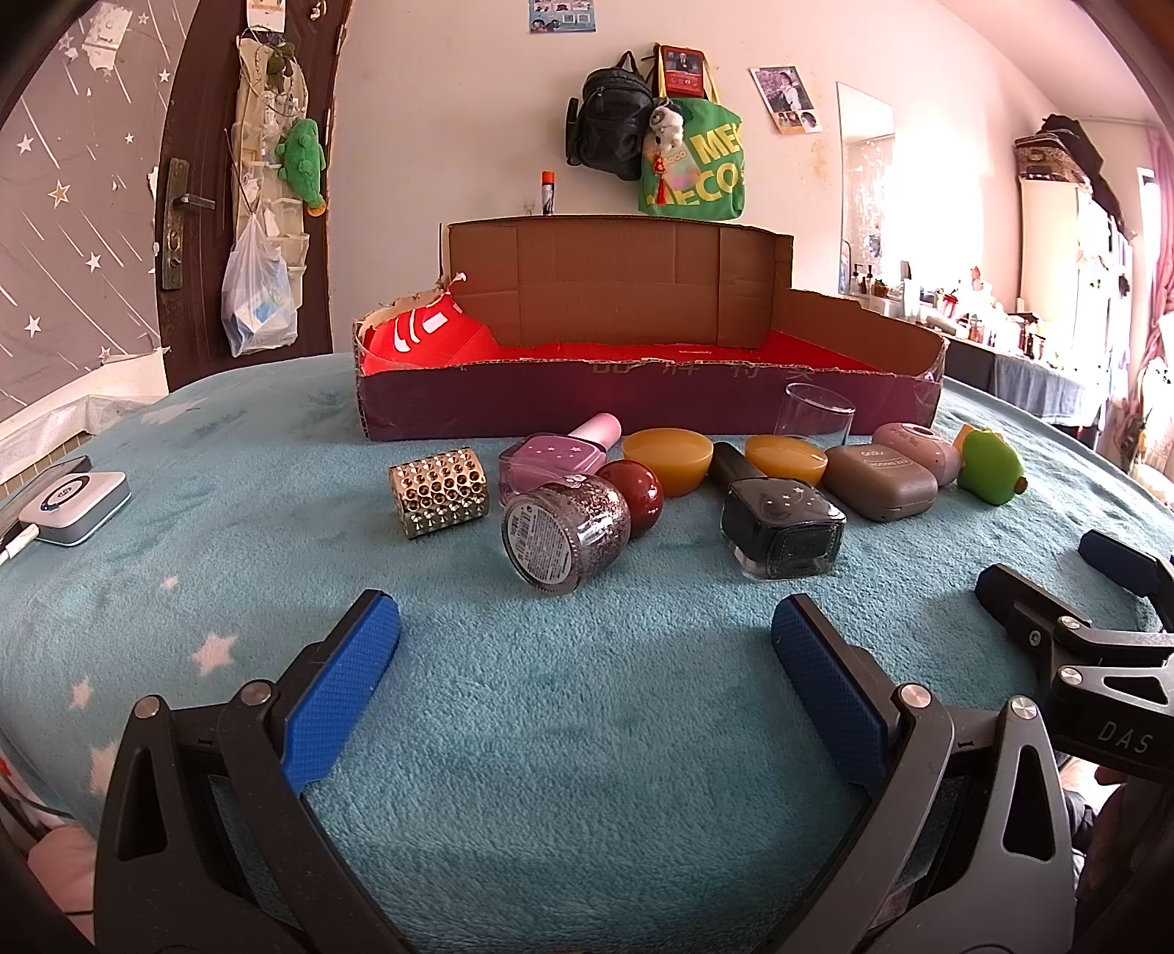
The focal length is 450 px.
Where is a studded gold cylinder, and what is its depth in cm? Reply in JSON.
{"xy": [439, 492], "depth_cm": 14.0}
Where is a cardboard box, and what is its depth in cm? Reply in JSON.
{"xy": [646, 412], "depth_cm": 22.2}
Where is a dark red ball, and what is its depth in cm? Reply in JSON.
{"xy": [633, 490], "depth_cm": 14.3}
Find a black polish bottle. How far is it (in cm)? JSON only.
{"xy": [782, 529], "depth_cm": 12.0}
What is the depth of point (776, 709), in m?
0.083
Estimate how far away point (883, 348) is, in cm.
28.1
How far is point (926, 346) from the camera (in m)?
0.232
